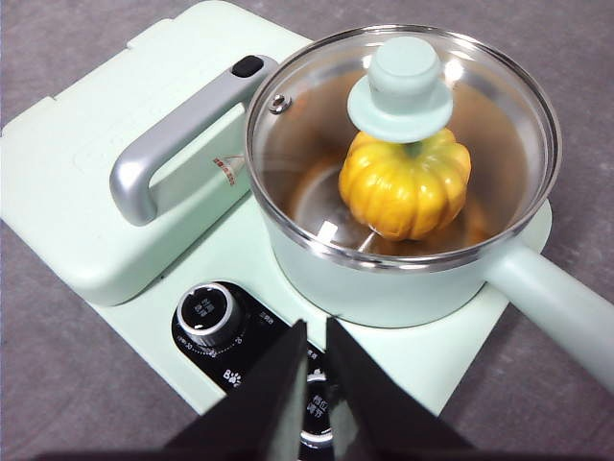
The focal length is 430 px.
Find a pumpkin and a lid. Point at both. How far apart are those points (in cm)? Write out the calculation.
Pumpkin: pixel (404, 191), depth ≈ 25.2 cm
Lid: pixel (504, 120), depth ≈ 23.6 cm
Gap in the image plane ≈ 6.3 cm
Depth gap = 25.2 − 23.6 = 1.6 cm
Total distance = √(gap in the image plane² + depth gap²) = √(6.3² + 1.6²) = 6.5 cm
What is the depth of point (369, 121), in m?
0.20
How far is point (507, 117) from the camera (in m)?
0.23
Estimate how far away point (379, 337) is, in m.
0.26
